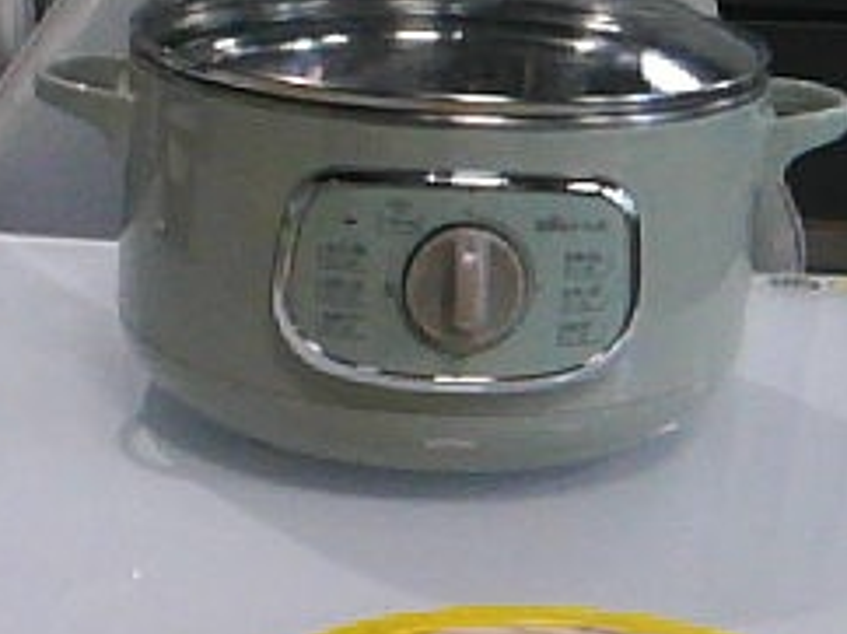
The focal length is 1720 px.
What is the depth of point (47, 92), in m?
0.642
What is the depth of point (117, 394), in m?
0.691
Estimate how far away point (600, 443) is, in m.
0.606
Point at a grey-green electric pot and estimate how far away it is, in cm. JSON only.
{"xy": [446, 180], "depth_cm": 55.0}
